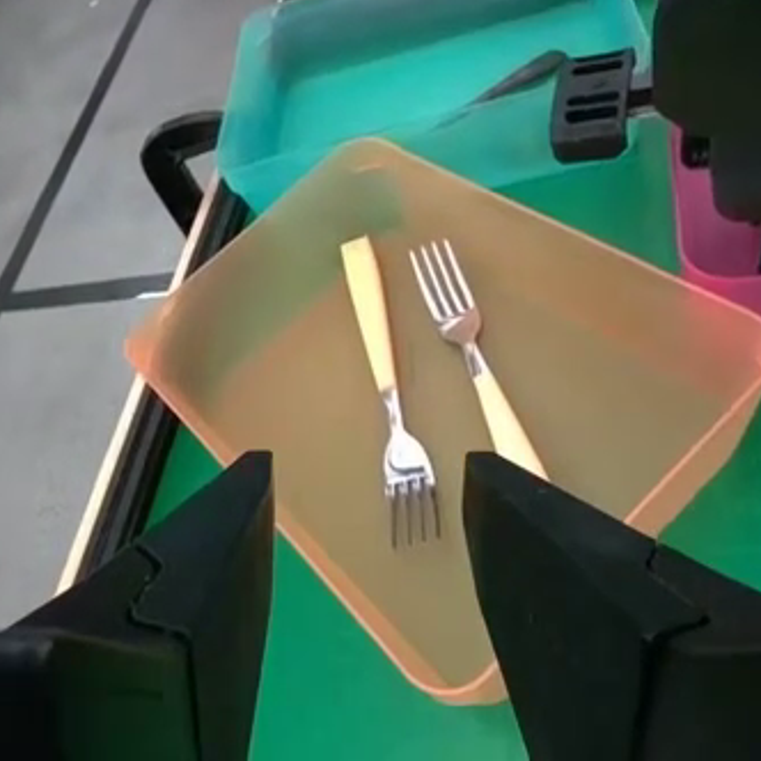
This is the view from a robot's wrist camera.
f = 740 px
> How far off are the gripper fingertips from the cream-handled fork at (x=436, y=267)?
About 33.3 cm
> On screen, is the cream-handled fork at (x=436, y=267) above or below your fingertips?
Above
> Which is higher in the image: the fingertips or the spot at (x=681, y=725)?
The fingertips
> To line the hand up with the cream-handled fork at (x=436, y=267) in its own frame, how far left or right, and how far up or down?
Right: 6.8 cm; down: 4.3 cm
